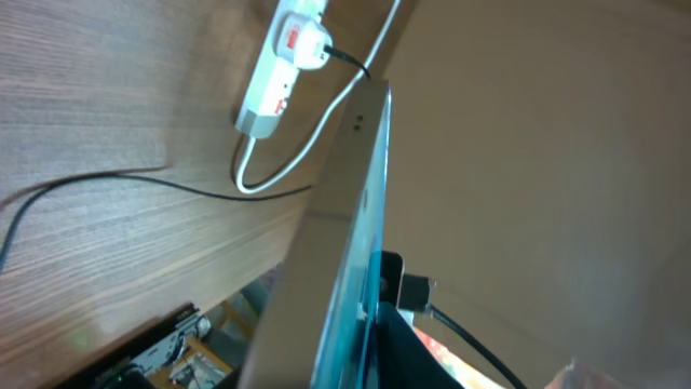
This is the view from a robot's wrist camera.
- Is the surface at (260, 94) less than 80 centimeters out from the lens?
- yes
- What's the z-distance of the surface at (572, 362) from the camera?
- 73.1 centimeters
- Please verify whether the lens is less than 90 centimeters from the surface at (226, 119).
- yes
- Range to the surface at (174, 246)?
- 44.3 centimeters
- Depth reading at the surface at (181, 326)?
- 53.3 centimeters
- depth from camera for the surface at (527, 150)
- 68.1 centimeters
- Depth to the surface at (214, 144), please.
- 40.2 centimeters
